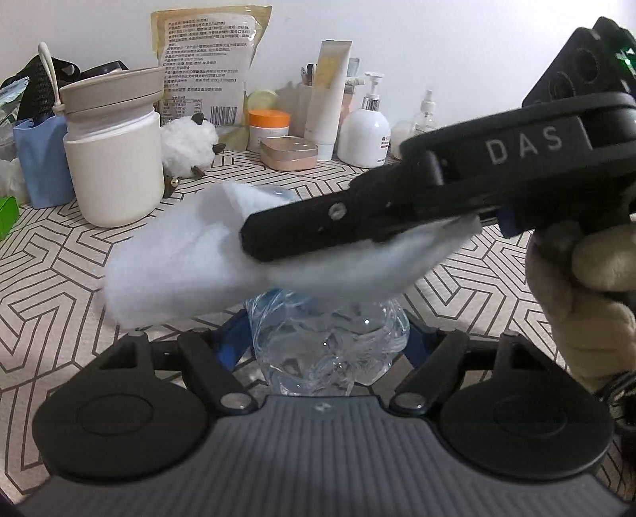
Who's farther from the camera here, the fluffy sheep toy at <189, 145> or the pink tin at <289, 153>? the pink tin
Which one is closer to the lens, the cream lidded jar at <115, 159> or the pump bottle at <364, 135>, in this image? the cream lidded jar
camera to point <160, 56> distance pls 12.5 inches
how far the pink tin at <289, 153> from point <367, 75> 6.6 inches
